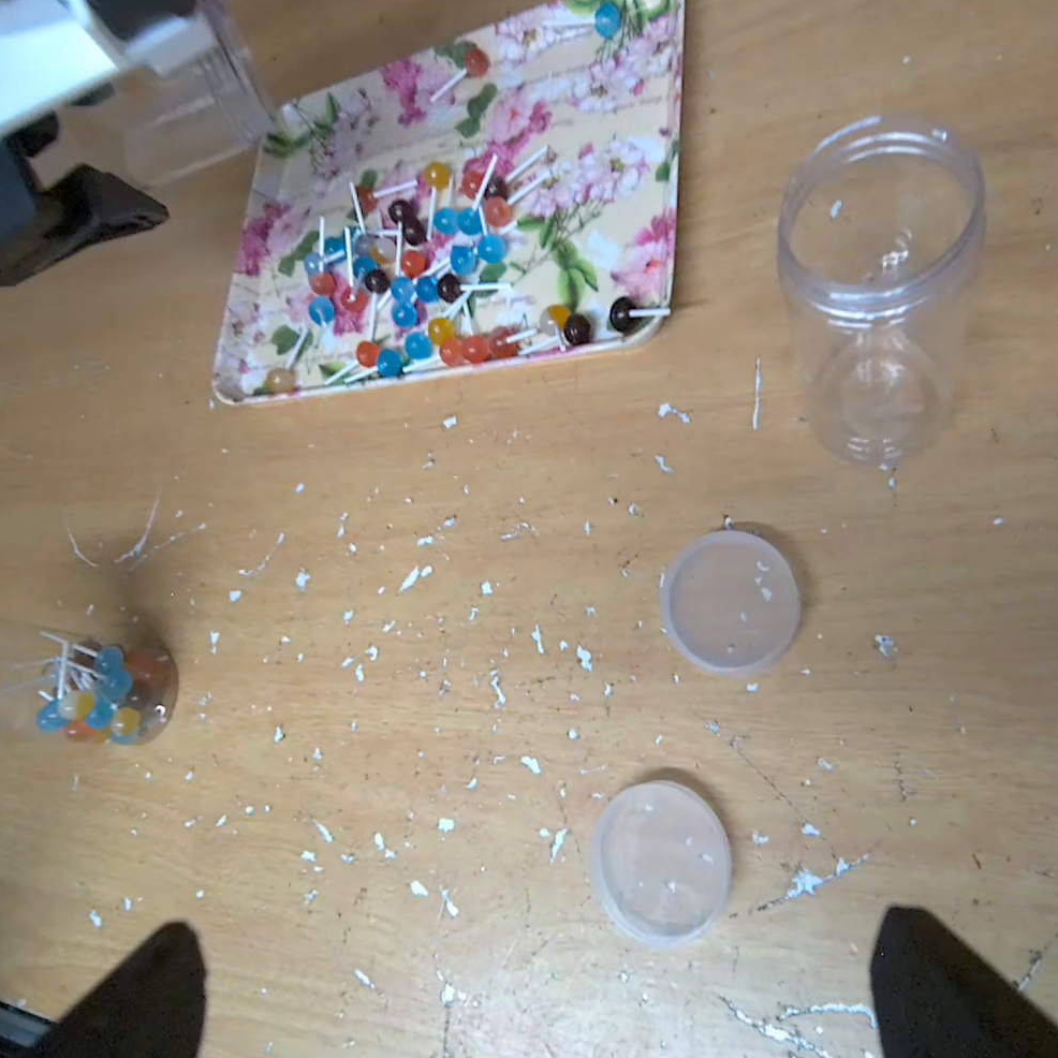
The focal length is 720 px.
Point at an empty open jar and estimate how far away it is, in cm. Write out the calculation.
Pixel: (879, 287)
Edges: (779, 269), (962, 307)
Apparent span = √((962 - 779)² + (307 - 269)²) = 187 px
Actual span ≈ 5.1 cm
Distance = focal length · actual span / apparent span = 720 · 5.1 / 187 = 19.6 cm
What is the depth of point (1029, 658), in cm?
25.3
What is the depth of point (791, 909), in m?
0.265
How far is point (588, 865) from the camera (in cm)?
29.9
